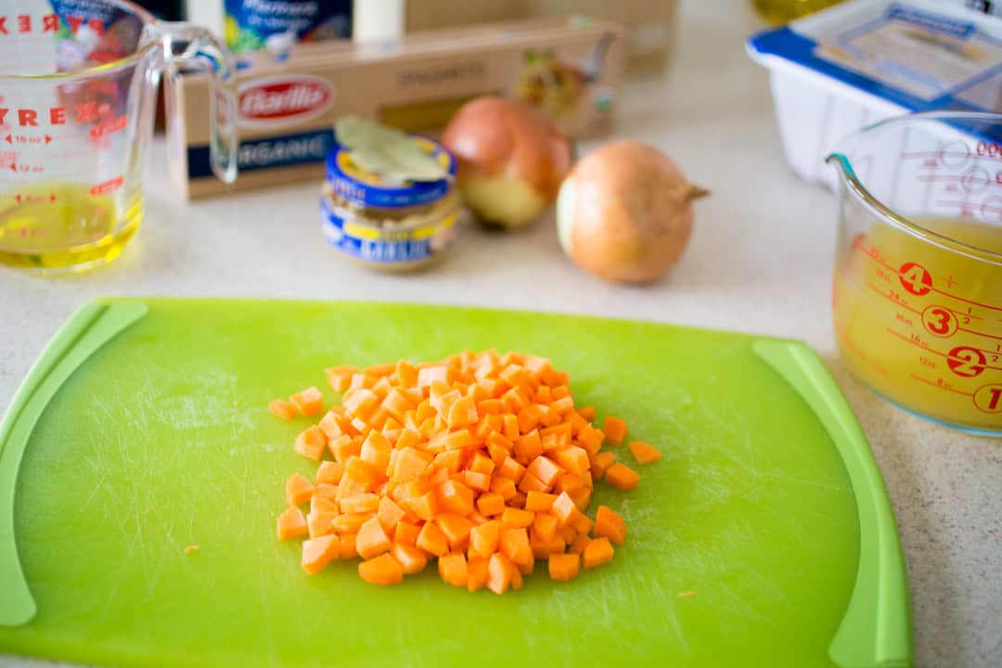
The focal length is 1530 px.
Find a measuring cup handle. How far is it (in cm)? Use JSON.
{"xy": [221, 85], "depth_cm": 78.7}
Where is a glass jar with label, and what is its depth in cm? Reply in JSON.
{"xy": [389, 212], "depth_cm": 79.8}
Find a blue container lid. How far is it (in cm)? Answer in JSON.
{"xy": [385, 190], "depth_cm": 78.2}
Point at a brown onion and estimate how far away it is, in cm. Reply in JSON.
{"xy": [625, 213], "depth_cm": 78.4}
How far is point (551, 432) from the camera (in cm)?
68.5
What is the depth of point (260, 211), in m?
0.86
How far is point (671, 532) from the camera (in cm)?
66.9
